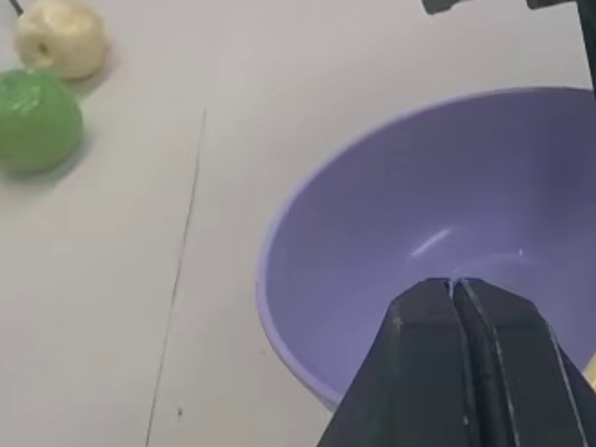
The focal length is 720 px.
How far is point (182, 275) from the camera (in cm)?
41.4
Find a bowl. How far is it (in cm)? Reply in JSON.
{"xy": [498, 188], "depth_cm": 25.3}
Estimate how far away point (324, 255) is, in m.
0.229
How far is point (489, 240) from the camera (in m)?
0.256
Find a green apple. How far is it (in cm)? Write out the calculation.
Pixel: (26, 115)
Endpoints: (26, 69), (26, 171)
Size in pixels = 171 - 69 = 102 px
Physical size ~ 6.8 cm
Distance = focal length * physical size / size in pixels = 720 * 6.8 / 102 = 48.0 cm
